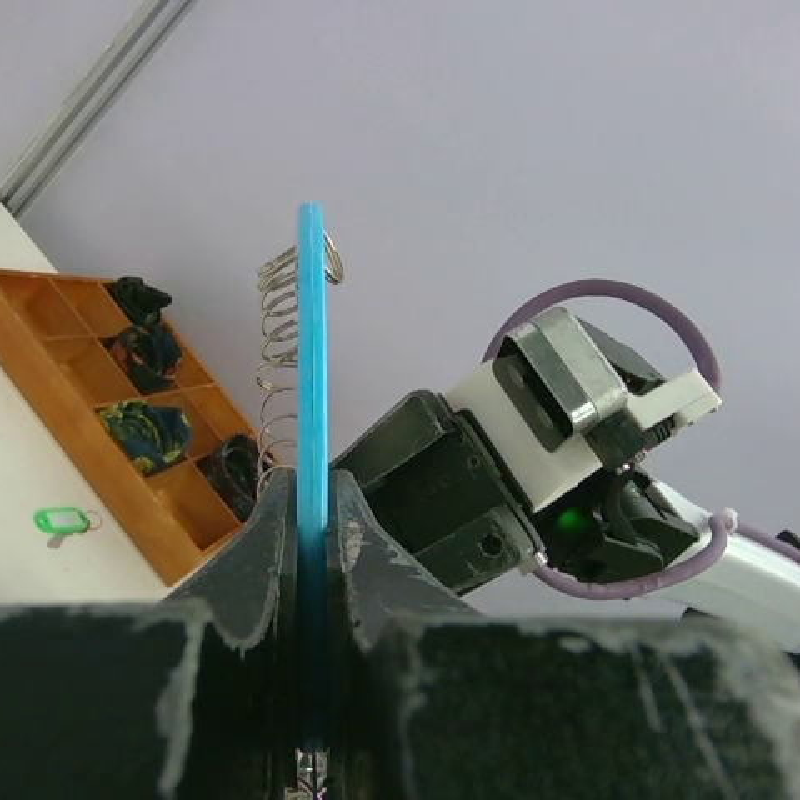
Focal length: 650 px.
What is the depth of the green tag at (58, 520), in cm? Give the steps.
Actual size ≈ 4.7 cm
Edge pixels: (34, 520), (89, 520)
Size in the image = 89 − 34 = 55 px
Depth = focal length × actual size ÷ size in the image = 650 × 4.7 ÷ 55 = 55.5 cm
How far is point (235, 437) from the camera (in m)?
0.711
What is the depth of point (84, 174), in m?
0.853
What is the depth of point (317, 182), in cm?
77.9
